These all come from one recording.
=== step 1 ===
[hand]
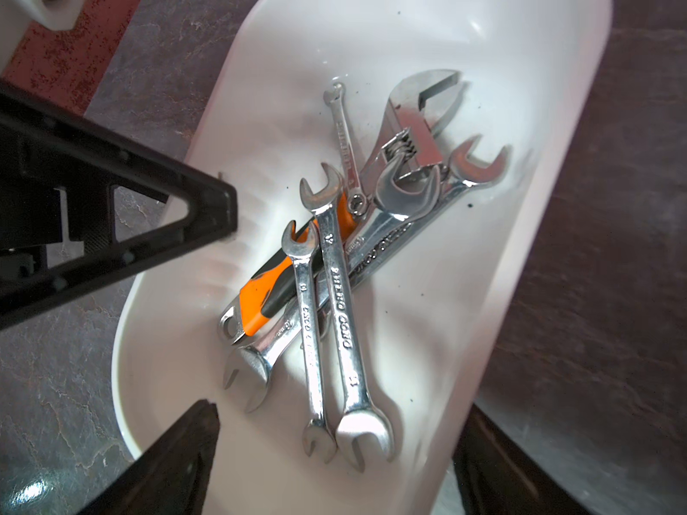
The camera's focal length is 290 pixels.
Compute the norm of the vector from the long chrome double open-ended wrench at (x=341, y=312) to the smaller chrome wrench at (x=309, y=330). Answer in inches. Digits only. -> 0.8
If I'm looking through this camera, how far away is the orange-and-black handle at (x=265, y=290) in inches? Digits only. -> 6.9
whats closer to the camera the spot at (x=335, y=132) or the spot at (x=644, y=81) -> spot at (x=644, y=81)
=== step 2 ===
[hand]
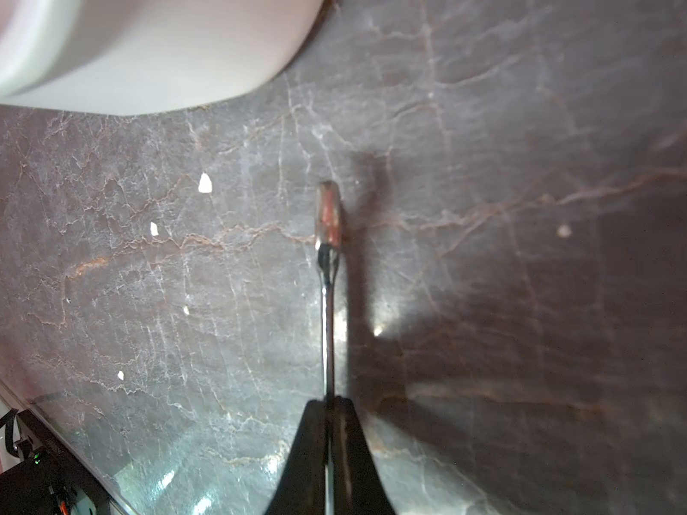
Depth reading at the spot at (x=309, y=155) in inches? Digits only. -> 3.8
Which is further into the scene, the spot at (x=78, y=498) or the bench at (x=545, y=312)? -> spot at (x=78, y=498)
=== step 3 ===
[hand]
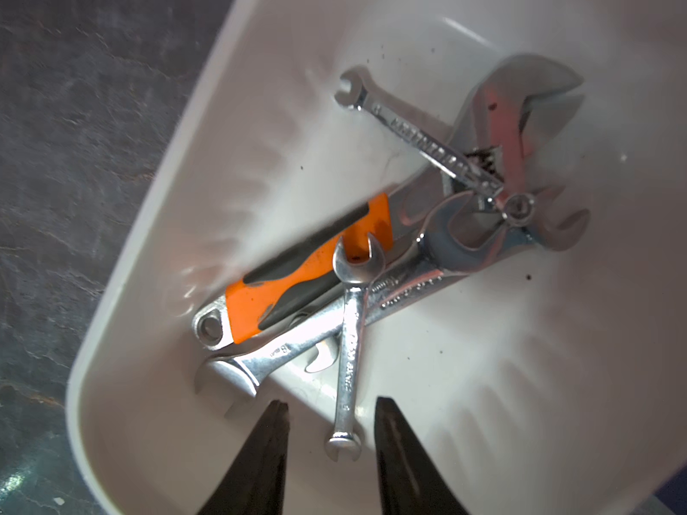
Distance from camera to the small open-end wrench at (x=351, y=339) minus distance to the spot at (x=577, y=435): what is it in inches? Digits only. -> 1.8
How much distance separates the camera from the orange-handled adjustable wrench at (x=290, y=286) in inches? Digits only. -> 5.5
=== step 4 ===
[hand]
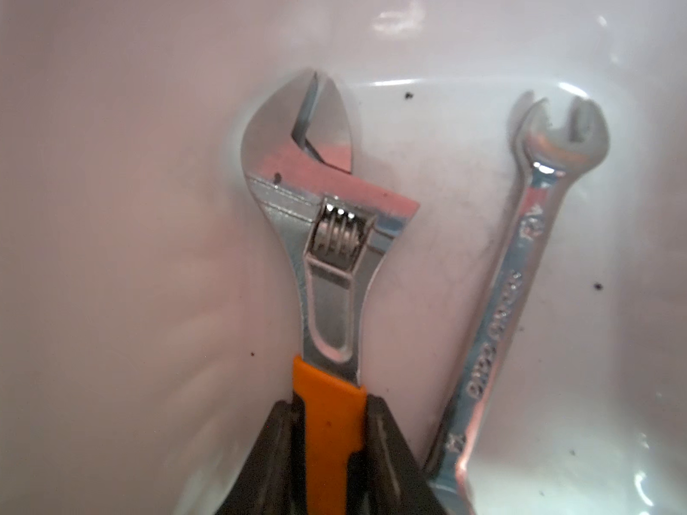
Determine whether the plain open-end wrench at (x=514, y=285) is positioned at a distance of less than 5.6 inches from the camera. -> Yes
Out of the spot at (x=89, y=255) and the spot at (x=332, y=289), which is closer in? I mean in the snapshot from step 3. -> spot at (x=332, y=289)
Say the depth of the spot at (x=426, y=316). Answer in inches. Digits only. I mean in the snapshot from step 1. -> 5.9
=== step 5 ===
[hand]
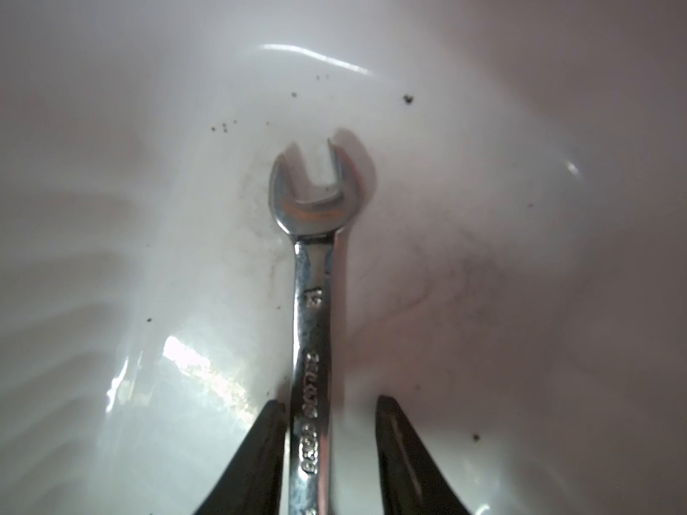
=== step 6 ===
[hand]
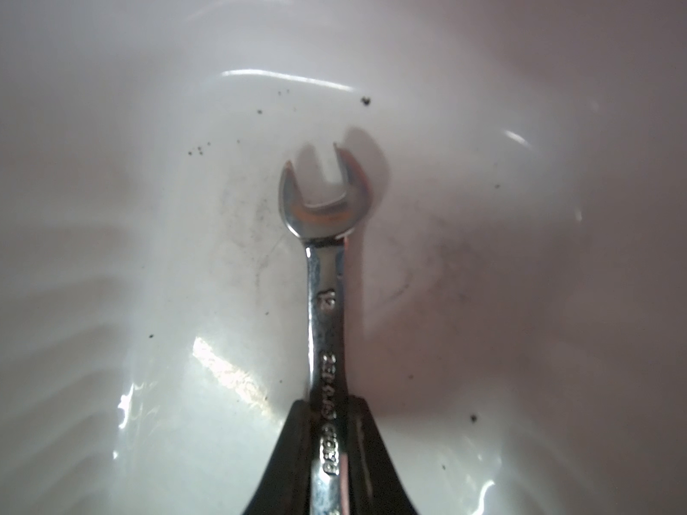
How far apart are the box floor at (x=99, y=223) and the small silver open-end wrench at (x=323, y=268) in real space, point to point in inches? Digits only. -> 2.8
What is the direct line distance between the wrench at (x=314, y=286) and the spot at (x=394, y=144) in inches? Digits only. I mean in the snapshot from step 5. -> 1.7
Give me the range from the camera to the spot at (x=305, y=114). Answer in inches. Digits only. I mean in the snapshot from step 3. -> 5.4
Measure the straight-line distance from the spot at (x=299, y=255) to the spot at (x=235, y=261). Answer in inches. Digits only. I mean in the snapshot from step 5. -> 0.8
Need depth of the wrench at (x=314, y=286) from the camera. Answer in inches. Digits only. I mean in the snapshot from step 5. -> 3.3
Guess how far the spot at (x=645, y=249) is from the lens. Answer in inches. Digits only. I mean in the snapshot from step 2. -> 2.6
